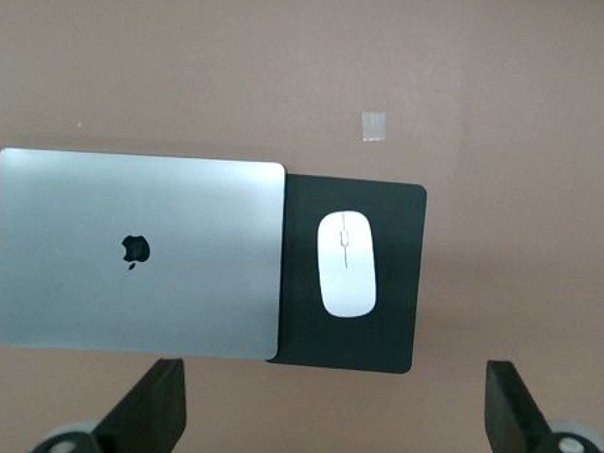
- If the hand keeps moving straight where it points, how far until the fingertips are level with the silver laptop? No need to be exact.
- Around 37 centimetres to go.
- If the hand keeps moving straight where it points, how far until the fingertips are level with the white mouse? No need to be exact.
- Around 36 centimetres to go.
- What's the sideways correction so the jaws line up with the silver laptop? No need to be exact.
- For the silver laptop: 23 centimetres left.
